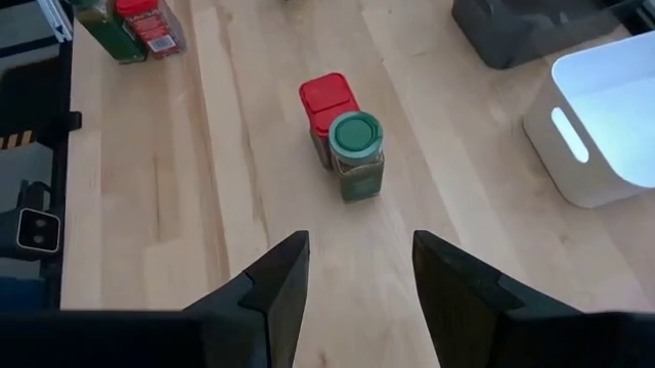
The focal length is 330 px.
### How much should the end effector move right or left, up or down, and forward or back to get to the red tin at (330, 102)? Report lengths in centimetres.
left: 1.0 cm, then up: 1.9 cm, then forward: 22.5 cm

### What's the distance between the gripper's fingertips and the green-lidded jar at (357, 144)? Report lengths in centimetres.
~16.6 cm

